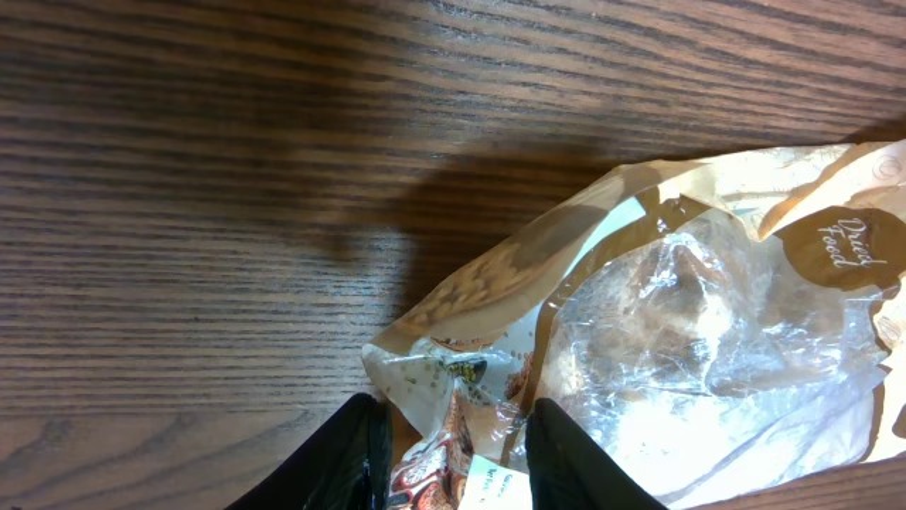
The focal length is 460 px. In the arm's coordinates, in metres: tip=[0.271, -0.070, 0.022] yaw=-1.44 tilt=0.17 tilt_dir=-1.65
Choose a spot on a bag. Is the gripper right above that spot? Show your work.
Bag: at (680, 312)
Where the gripper would land: (450, 419)
Error right in the picture ≈ 0.059 m
Error up in the picture ≈ 0.010 m
Picture right, in the arm's axes = (cos(yaw), sin(yaw)) = (cos(-1.44), sin(-1.44)) = (0.130, -0.991)
Picture up, in the arm's axes = (-sin(yaw), cos(yaw)) = (0.991, 0.130)
Move = error right · picture right + error up · picture up = 0.059 · (0.130, -0.991) + 0.010 · (0.991, 0.130) = (0.018, -0.057) m
Target = tip + move = (0.271, -0.070) + (0.018, -0.057) = (0.289, -0.127) m
Length of the move = √(0.018² + (-0.057)²) = 0.060 m
Lined up (within 0.02 m)? 0.060 ≥ 0.02, so no
